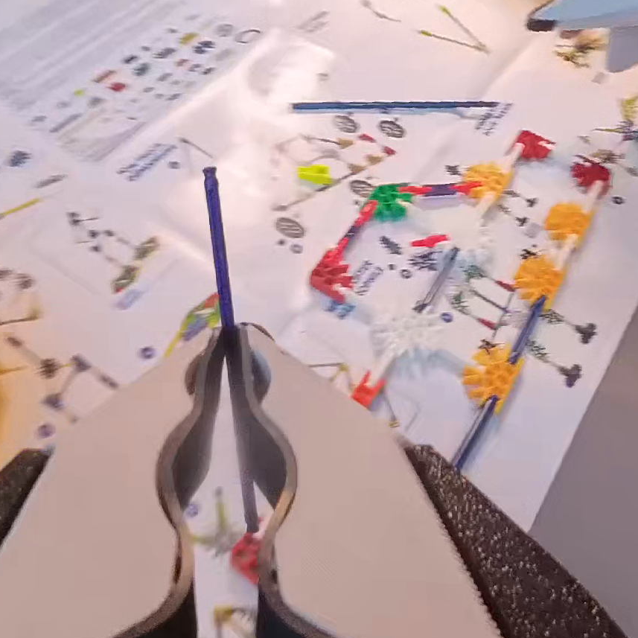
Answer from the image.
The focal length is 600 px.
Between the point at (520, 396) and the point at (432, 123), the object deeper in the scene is the point at (432, 123).
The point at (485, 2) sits 51.3 cm from the camera.
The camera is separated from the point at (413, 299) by 33.8 cm.
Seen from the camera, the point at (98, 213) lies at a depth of 32.4 cm.
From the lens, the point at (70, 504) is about 7.8 cm away.
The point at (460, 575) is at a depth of 7.5 cm.
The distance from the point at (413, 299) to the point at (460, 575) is 26.8 cm.
